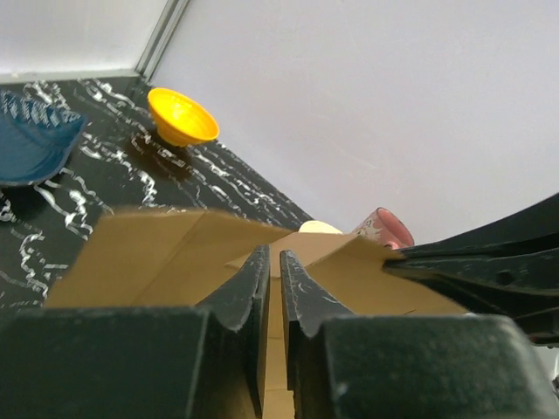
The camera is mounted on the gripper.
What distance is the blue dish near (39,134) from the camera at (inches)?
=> Approximately 15.1 inches
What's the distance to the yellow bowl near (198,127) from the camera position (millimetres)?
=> Approximately 591 millimetres
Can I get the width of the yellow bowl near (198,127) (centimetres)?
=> Approximately 11.2 centimetres
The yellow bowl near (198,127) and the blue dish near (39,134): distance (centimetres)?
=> Approximately 25.3 centimetres
